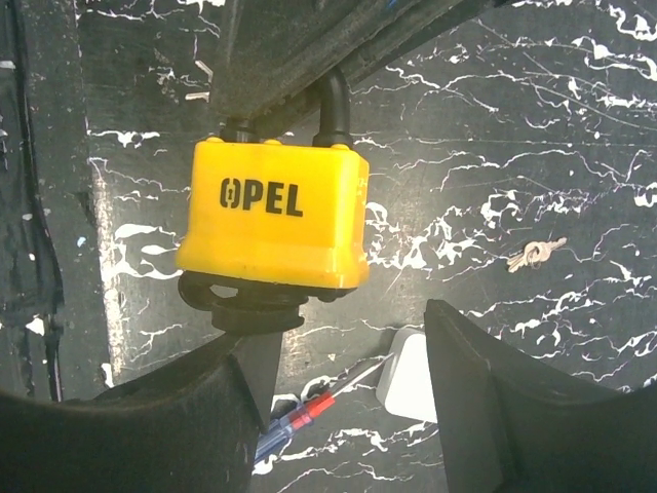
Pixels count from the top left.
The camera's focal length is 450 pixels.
[request] Which direction, left or right, must x grow across the image so that the yellow OPEL padlock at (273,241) gets a smaller x than the white block at (406,397)?
[reply] right
[request] If the arm must approach the yellow OPEL padlock from the side without crossing over the white block at (406,397) in the image, should it come from the right or left?
[reply] left
[request] Suppose the image is rotated 180 degrees. Which of the white block at (406,397) or the yellow OPEL padlock would end up nearer the top edge?
[reply] the white block
[request] Calling sorted(objects, key=lambda o: o.y) on pixel coordinates with y pointing down, which is first, the white block at (406,397) or the yellow OPEL padlock?
[reply] the yellow OPEL padlock
